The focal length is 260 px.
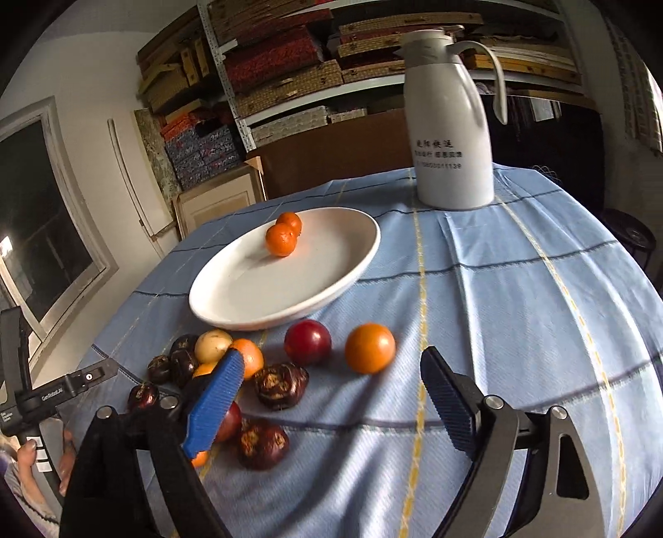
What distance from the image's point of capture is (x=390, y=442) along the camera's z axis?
13.8cm

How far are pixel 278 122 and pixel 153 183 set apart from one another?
857mm

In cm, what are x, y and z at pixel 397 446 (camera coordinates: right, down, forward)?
(4.1, 10.5, 13.4)

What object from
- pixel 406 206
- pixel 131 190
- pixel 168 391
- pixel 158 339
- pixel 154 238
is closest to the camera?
pixel 168 391

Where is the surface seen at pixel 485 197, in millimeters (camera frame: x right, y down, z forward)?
(243, -135, 341)

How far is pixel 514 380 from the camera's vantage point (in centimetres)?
13.9

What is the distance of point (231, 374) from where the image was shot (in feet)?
0.322

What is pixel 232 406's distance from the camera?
16.2 cm

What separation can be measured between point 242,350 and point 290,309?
5.4 centimetres

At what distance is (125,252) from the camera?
105.0 centimetres

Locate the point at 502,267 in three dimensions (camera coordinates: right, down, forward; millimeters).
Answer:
(182, -16, 232)

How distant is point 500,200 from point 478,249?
171 mm

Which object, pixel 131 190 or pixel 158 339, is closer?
pixel 158 339

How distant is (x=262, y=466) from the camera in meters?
0.132

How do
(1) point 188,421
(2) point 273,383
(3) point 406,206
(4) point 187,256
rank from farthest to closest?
(4) point 187,256 > (3) point 406,206 > (2) point 273,383 > (1) point 188,421

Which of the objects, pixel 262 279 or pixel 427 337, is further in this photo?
pixel 262 279

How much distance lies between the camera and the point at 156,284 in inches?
17.92

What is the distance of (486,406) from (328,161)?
122.1 centimetres

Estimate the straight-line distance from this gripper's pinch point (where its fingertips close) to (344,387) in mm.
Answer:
71

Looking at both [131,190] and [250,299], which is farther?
[131,190]

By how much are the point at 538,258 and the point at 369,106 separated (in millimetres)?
1141

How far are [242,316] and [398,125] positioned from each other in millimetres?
1092

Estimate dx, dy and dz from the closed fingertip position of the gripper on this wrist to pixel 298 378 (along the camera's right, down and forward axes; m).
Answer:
(-0.028, 0.038, 0.054)

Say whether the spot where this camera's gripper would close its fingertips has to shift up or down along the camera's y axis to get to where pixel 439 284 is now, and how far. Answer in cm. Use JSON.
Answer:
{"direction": "up", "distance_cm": 3.4}

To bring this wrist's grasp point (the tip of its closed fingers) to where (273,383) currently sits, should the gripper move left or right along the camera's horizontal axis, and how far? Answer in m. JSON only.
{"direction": "left", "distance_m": 0.047}

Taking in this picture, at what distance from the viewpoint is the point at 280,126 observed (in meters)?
1.094

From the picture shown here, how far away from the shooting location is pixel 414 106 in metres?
0.308
